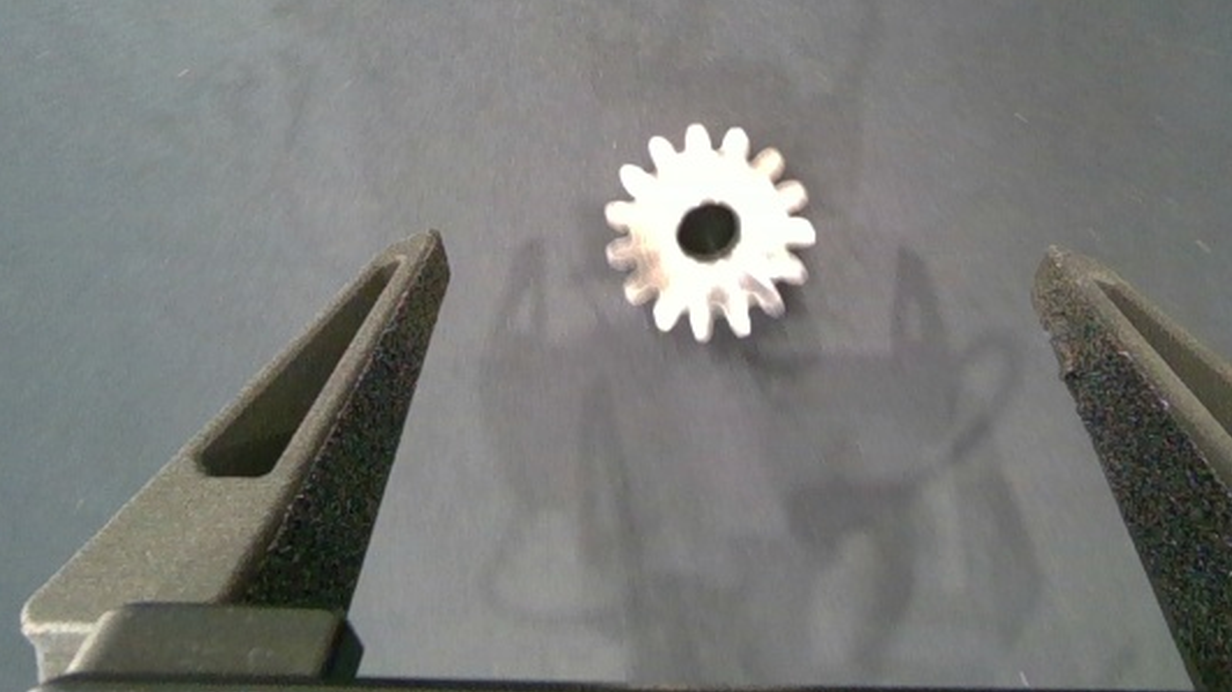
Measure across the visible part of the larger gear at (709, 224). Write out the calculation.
Real size ≈ 4.4 cm
Opposite edges: (704, 127), (714, 310)
Size in pixels = √((714 - 704)² + (310 - 127)²) = 183 px
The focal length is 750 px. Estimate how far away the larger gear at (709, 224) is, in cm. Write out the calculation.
Distance from the camera = focal length · real size / size in pixels = 750 · 4.4 / 183 = 18.0 cm
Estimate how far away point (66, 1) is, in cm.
20.2
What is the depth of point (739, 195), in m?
0.18
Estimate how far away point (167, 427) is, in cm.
21.6
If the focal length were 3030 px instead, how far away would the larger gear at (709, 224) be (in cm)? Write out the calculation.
Distance from the camera = focal length · real size / size in pixels = 3030 · 4.4 / 183 = 72.9 cm
